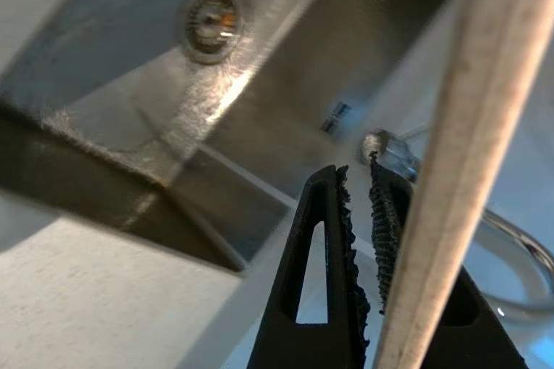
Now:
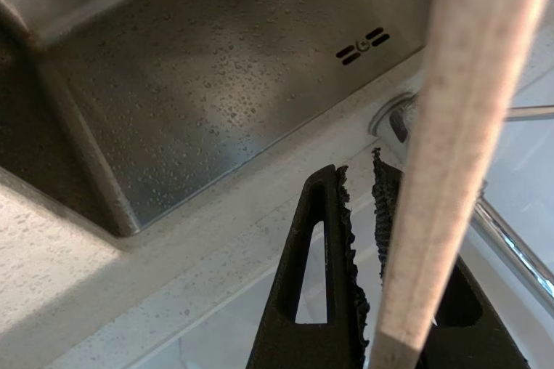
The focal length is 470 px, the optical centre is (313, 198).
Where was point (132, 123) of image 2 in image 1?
[227, 210]
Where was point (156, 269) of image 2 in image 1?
[266, 286]
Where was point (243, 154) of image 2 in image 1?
[290, 206]
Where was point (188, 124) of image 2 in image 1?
[256, 200]
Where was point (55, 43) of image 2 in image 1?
[175, 181]
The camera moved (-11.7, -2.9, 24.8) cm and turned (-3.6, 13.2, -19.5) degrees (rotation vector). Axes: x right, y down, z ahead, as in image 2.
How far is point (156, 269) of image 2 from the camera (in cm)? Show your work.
Same point in image 1: (266, 286)
Lens distortion: small
Corrected for the turn = (266, 286) rotated by (3.6, -13.2, 19.5) degrees = (131, 220)
Parallax in y = 220 - 269 = -49 px
Pixels from centre = 220 - 198 = 22 px
Depth = (focal length * move down - pixels from centre * move ahead) / parallax = (470 * (-2.9) - 22 * 24.8) / (-49) = (-1363 - 545.6) / (-49) = -1908.6 / (-49) = 39.0 cm
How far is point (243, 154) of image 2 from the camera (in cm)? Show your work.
Same point in image 1: (290, 206)
Lens distortion: small
Corrected for the turn = (290, 206) rotated by (3.6, -13.2, 19.5) degrees = (184, 149)
Parallax in x = 184 - 243 = -59 px
Pixels from centre = 184 - 313 = -129 px
Depth = (focal length * move right - pixels from centre * move ahead) / parallax = (470 * (-11.7) - (-129) * 24.8) / (-59) = (-5499 - (-3199.2)) / (-59) = -2299.8 / (-59) = 39.0 cm
